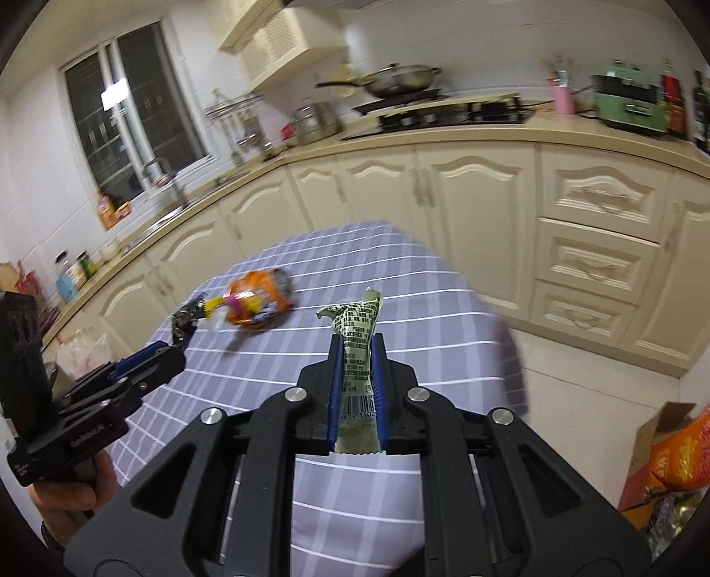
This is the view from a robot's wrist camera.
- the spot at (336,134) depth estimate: 1.6 m
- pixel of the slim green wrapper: (355,351)
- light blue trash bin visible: no
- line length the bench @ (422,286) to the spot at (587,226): bench not visible
